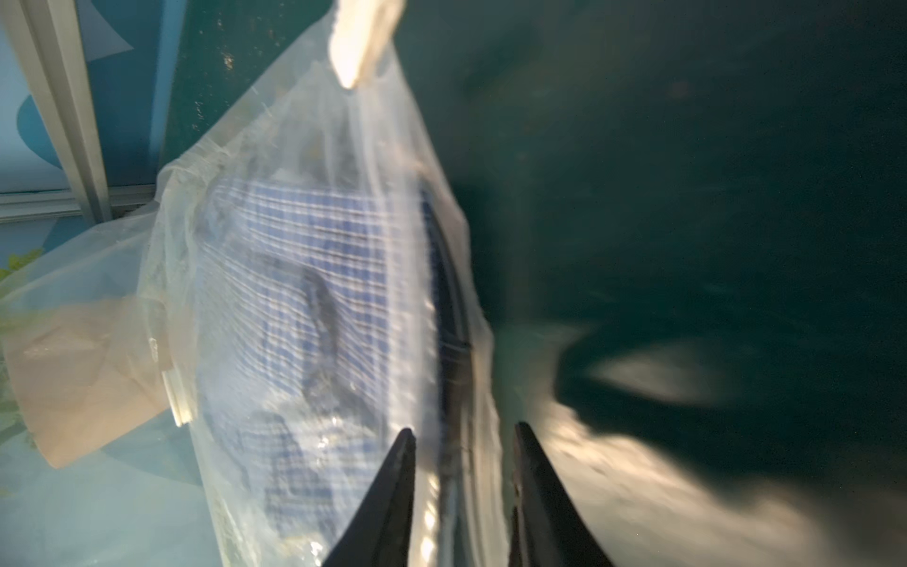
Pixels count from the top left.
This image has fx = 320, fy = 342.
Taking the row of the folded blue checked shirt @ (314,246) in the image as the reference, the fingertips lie below it.
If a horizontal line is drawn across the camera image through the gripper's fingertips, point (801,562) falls below it.
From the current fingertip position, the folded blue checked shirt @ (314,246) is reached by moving 5.5 centimetres to the left, 4.5 centimetres up and 4.5 centimetres forward.
